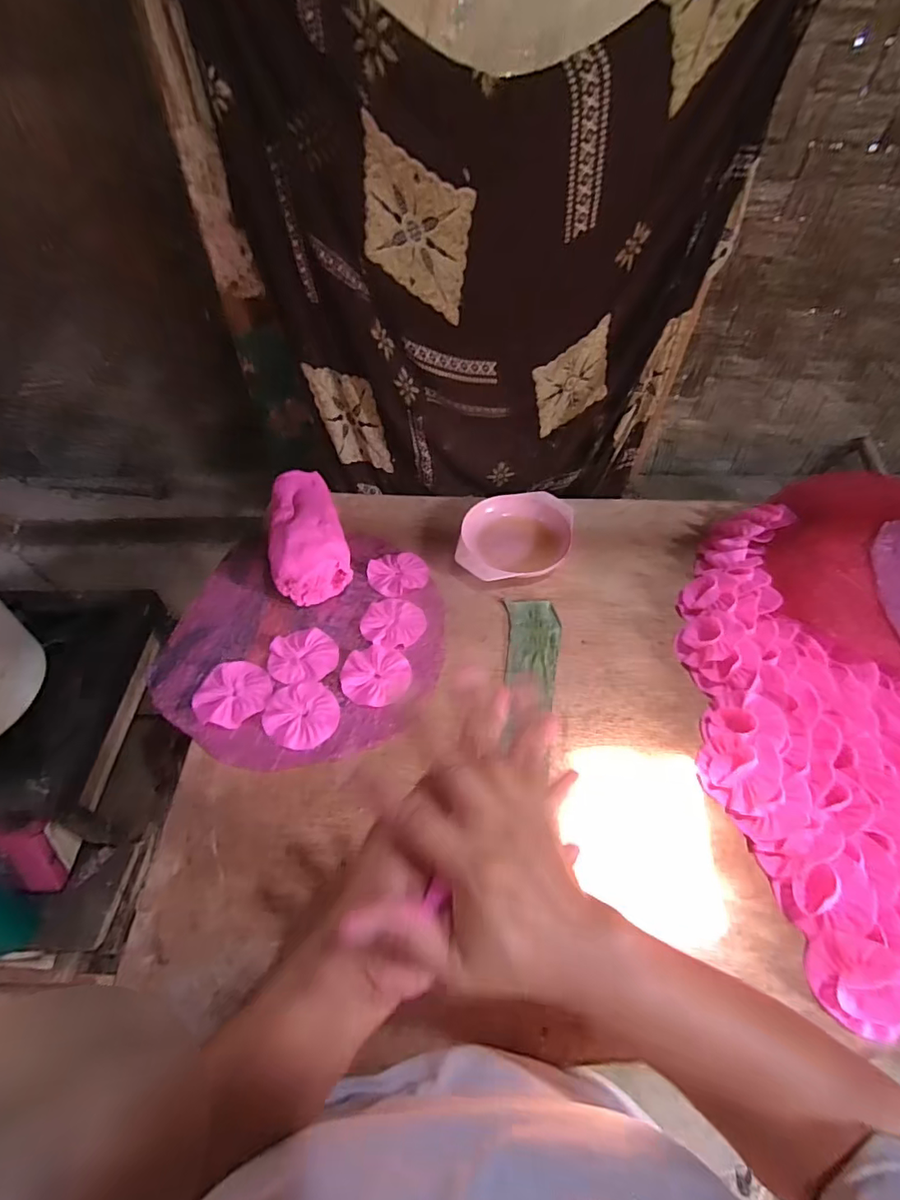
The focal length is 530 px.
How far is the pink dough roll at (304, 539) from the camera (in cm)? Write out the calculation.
Edges: (288, 471), (321, 603)
Real size ≈ 17.5 cm
Size in the image = √((321 - 288)² + (603 - 471)²) = 136 px
Depth = focal length · real size / size in the image = 530 · 17.5 / 136 = 68.2 cm
